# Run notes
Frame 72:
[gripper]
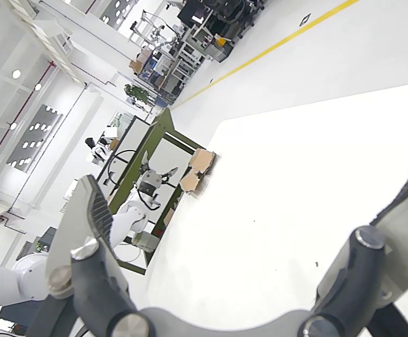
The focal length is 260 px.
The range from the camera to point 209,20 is 3.0 m.
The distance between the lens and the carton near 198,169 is 0.8 m.
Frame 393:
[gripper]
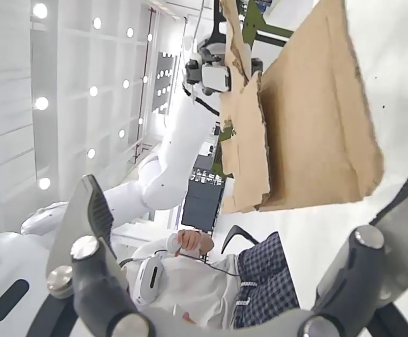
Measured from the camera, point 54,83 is 3.8 m away.
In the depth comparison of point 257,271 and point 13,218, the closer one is point 257,271.
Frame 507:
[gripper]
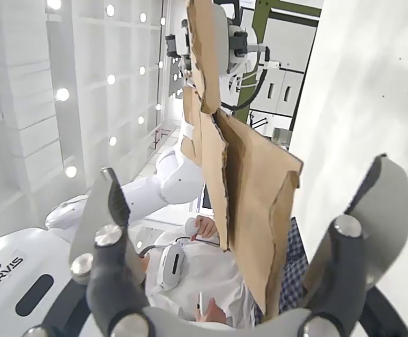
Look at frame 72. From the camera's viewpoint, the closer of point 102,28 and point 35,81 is point 102,28.
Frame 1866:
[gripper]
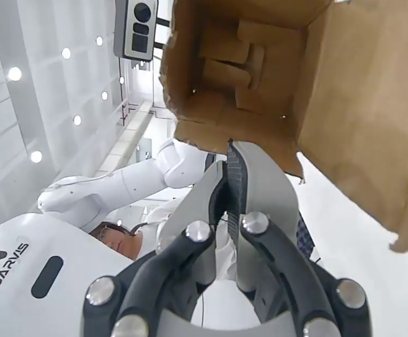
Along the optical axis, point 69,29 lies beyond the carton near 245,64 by 3.9 m.
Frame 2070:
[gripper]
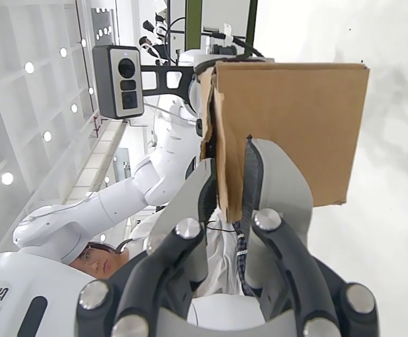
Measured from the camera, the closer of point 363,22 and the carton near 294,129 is the carton near 294,129.
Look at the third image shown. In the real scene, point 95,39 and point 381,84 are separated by 4.6 m, point to point.
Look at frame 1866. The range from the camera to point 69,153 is 4.7 m.
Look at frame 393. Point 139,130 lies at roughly 5.9 m from the camera.
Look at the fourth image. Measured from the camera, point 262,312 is 0.1 m away.
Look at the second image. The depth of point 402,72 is 0.2 m.
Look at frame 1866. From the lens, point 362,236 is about 0.3 m away.
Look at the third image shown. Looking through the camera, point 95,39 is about 4.0 m away.
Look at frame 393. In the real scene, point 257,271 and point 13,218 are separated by 4.3 m, point to point.
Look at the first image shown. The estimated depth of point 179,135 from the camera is 1.1 m.
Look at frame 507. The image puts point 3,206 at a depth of 3.8 m.
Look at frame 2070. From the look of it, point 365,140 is 0.3 m from the camera.
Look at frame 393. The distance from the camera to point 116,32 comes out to 4.5 m.
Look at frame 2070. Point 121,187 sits 0.6 m from the camera.
